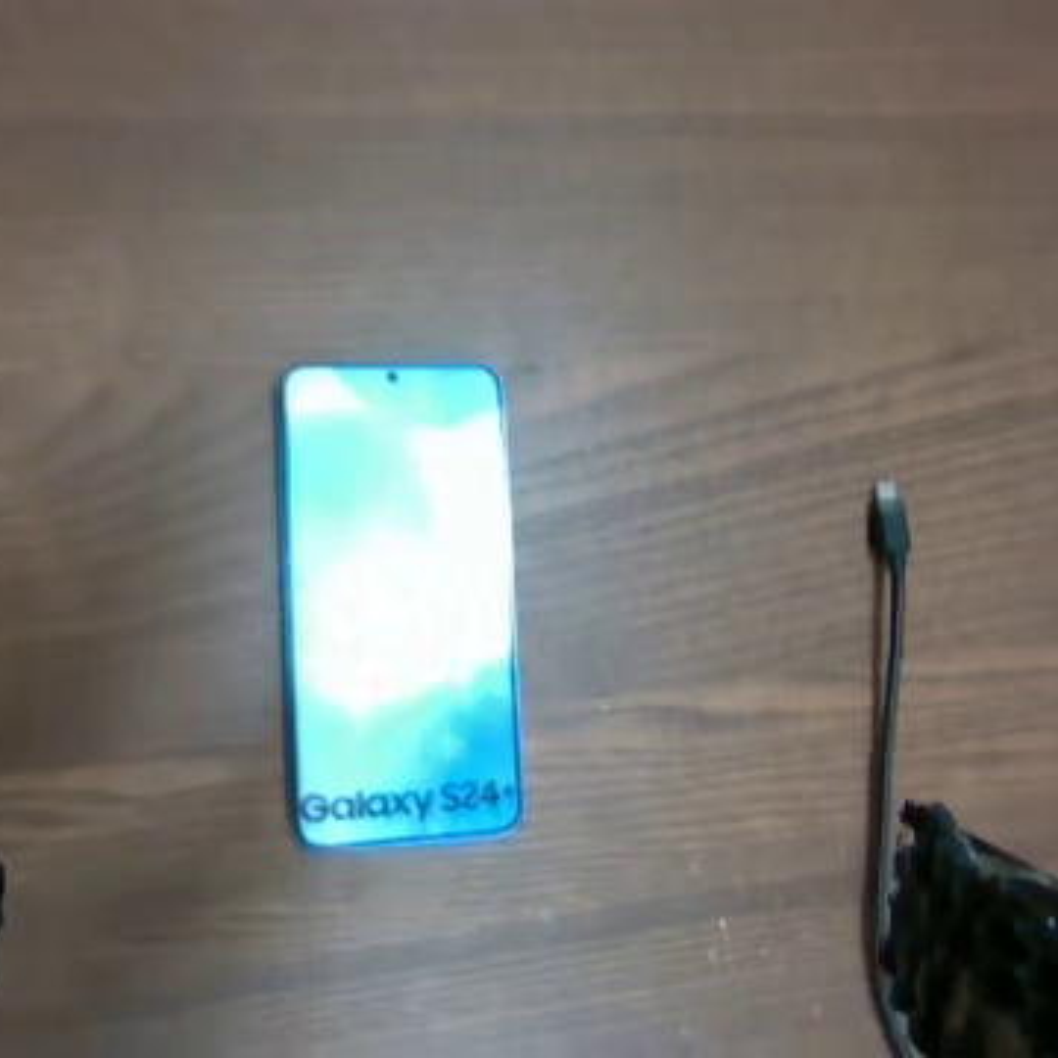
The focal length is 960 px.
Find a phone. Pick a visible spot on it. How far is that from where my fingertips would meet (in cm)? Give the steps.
Where the fingertips would meet: at (442, 868), depth: about 9.5 cm
Phone: at (401, 601), depth: about 31.6 cm
Ahead = object depth - fingertip depth = 31.6 - 9.5 = 22.1 cm
Right of the fingertips: about -1.6 cm
Down from the fingertips: about -1.1 cm
Straight-line distance = sqrt(ahead^2 + right^2 + down^2) = sqrt(22.1^2 + (-1.6)^2 + (-1.1)^2) = 22.2 cm
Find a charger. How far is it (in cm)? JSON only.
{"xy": [889, 530], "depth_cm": 35.4}
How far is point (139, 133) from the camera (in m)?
0.32
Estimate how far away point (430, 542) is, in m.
0.32
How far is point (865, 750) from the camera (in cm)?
35.3
